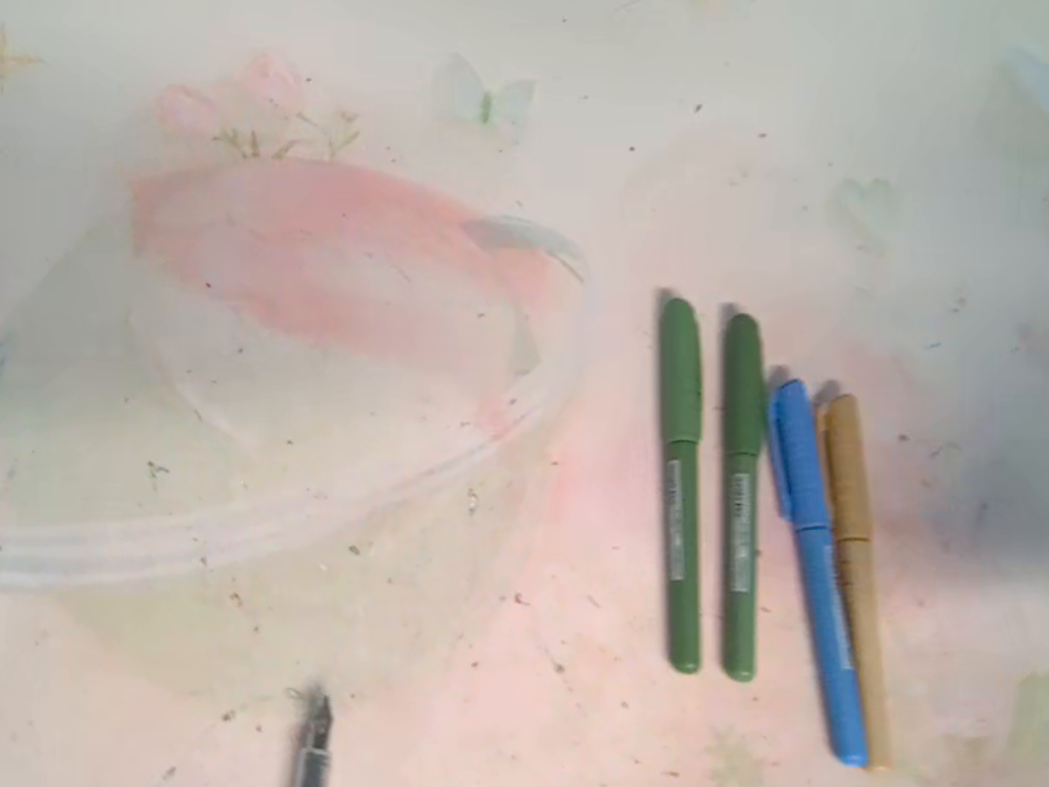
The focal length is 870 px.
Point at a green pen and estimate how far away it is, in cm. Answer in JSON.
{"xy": [680, 338], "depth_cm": 36.0}
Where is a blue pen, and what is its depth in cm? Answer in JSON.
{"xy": [792, 414], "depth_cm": 36.1}
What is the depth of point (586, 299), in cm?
36.5
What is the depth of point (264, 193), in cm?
34.4
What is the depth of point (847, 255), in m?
0.410
